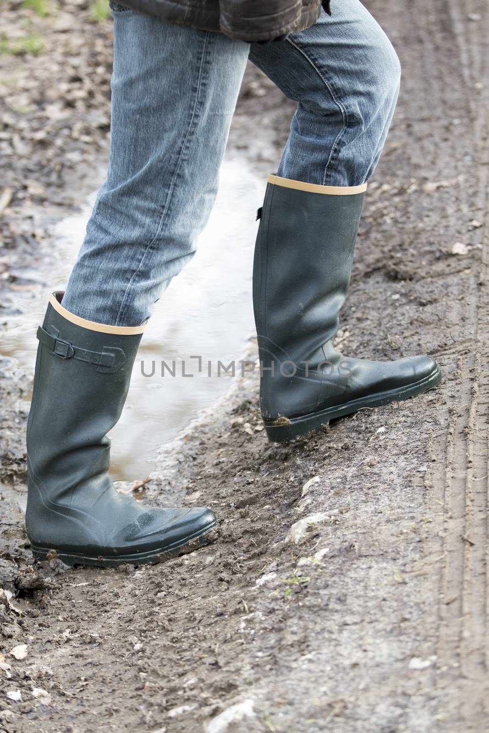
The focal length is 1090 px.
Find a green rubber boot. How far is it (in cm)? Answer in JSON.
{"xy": [85, 454], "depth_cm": 178.4}
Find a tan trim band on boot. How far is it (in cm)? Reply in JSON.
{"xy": [92, 323], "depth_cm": 169.5}
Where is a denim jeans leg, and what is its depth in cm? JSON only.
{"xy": [155, 164], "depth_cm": 159.9}
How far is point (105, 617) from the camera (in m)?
1.699
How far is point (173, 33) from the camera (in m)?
1.524
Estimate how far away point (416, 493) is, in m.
1.684
